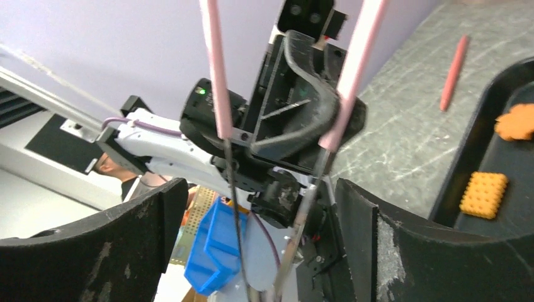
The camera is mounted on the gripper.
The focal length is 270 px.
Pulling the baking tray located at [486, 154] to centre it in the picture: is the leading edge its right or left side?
left
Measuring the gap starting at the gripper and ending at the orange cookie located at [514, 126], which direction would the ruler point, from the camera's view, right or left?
right
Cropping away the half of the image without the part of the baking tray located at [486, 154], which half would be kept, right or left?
right
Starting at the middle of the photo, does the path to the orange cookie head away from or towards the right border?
towards
